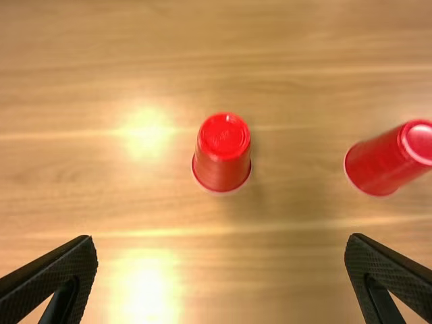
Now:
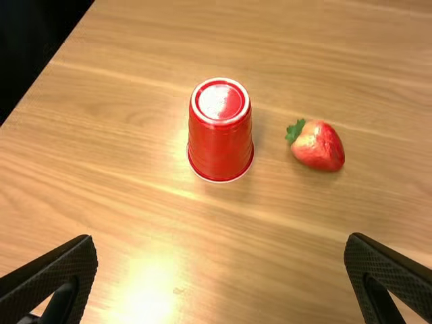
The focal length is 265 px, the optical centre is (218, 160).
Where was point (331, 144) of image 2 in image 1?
hidden
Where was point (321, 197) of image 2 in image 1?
[248, 200]
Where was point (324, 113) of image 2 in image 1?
hidden
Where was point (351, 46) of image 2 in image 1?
[247, 48]
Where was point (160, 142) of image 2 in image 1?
[97, 193]
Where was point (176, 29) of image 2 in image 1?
[79, 70]
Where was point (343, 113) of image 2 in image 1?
[252, 117]
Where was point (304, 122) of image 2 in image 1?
hidden
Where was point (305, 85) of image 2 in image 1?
[214, 98]
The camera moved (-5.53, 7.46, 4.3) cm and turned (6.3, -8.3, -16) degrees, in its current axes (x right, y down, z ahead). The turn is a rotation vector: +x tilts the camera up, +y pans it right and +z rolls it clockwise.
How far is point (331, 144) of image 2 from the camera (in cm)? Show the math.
Same point in image 1: hidden, so can't triangulate
Depth by eye ≈ 32.3 cm
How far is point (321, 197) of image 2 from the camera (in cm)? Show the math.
Same point in image 1: (248, 200)
Lens distortion: small
With the camera's turn undone = (248, 200) rotated by (-6.3, 8.3, 16) degrees = (271, 244)
Shift in x = 271 - 321 = -50 px
Pixels from centre = 271 - 218 = 53 px
Depth = (focal length * move right - pixels from centre * move ahead) / shift = (265 * (-5.53) - 53 * 4.3) / (-50) = (-1465.45 - 227.9) / (-50) = -1693.35 / (-50) = 33.9 cm
